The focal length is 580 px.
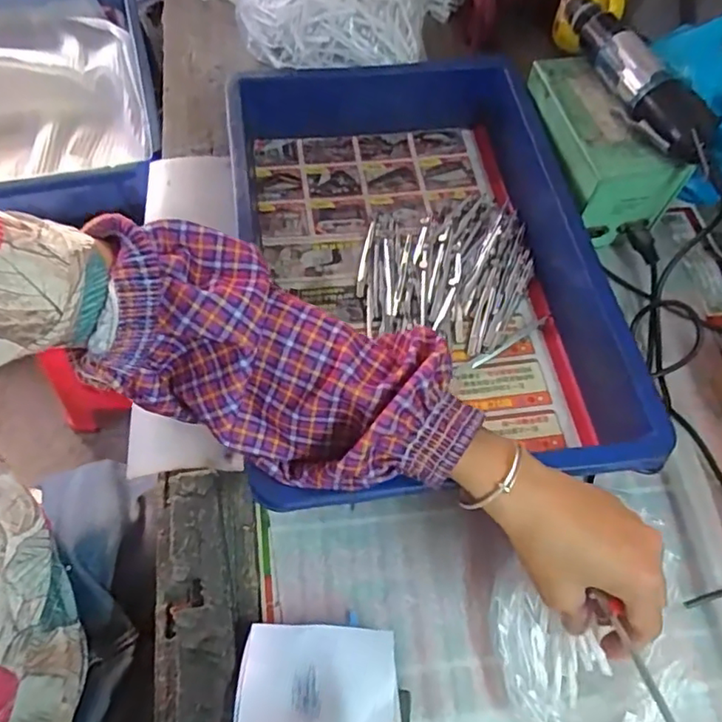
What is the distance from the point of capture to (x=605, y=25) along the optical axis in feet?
1.82

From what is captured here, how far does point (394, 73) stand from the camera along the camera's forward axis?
23.58 inches

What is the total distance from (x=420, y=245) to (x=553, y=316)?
137mm

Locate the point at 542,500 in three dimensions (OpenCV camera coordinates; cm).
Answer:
(10.0, 7.8, 32.5)

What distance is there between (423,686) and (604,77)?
52.9 centimetres

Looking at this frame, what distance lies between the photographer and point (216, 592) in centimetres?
38.7

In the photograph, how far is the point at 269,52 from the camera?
0.69 metres

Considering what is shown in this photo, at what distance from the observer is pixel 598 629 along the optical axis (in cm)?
37.1

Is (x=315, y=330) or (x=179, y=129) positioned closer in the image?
(x=315, y=330)

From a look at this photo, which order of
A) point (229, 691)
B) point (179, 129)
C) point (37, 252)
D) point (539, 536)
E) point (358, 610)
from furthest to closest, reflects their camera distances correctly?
point (179, 129) → point (358, 610) → point (229, 691) → point (539, 536) → point (37, 252)

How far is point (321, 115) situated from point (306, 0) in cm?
12.9

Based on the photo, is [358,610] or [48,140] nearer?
[358,610]

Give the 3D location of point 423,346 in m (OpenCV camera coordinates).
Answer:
(0.037, -0.008, 0.354)

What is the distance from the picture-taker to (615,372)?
0.46 metres

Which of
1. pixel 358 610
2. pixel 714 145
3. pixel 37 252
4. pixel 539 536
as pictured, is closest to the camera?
pixel 37 252

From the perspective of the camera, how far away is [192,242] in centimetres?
33.8

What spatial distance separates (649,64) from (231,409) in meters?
0.47

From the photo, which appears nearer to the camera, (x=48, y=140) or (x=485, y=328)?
(x=485, y=328)

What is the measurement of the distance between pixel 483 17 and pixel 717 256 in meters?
0.41

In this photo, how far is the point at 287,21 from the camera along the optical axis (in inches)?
25.47

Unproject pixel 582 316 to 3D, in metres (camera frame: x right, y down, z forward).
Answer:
(0.189, -0.037, 0.509)

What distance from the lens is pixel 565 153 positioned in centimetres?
53.9

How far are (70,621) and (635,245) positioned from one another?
0.58m
